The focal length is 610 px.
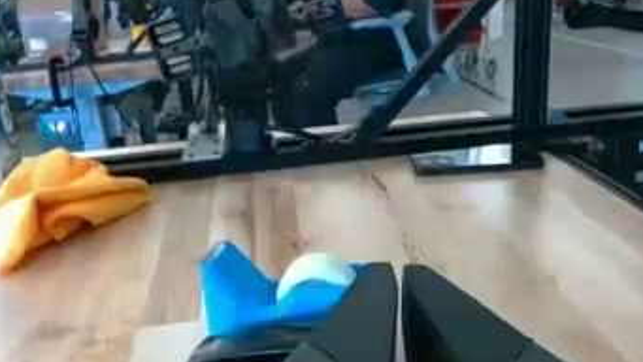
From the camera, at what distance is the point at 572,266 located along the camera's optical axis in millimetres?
467

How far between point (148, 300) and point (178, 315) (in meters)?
0.040

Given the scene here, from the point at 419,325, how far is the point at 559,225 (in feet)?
1.617

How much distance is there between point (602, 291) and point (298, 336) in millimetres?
228

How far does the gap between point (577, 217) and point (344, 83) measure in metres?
1.994

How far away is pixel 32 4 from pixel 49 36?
163 millimetres

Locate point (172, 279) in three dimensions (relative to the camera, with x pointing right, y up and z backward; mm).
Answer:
(-124, -83, -515)

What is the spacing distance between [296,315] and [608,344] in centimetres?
19.4

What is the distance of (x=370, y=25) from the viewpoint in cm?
237.5

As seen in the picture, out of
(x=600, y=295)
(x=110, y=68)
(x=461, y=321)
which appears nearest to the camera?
(x=461, y=321)

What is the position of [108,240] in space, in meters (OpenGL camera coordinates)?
(-0.208, -0.058, -0.605)

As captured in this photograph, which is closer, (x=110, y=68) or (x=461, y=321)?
(x=461, y=321)

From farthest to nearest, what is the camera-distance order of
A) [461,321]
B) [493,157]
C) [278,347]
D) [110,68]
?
1. [110,68]
2. [493,157]
3. [278,347]
4. [461,321]

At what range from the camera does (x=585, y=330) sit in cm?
38.5

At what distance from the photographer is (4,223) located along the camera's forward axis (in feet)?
1.823

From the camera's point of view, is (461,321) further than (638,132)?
No

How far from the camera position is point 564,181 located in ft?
2.079

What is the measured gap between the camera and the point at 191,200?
0.686 m

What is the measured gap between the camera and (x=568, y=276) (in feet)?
1.481

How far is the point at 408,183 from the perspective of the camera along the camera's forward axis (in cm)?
67.4

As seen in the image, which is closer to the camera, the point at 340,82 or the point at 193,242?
the point at 193,242

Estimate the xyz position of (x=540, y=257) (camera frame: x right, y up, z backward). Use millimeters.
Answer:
(177, -62, -486)

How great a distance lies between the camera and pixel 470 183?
2.146 feet
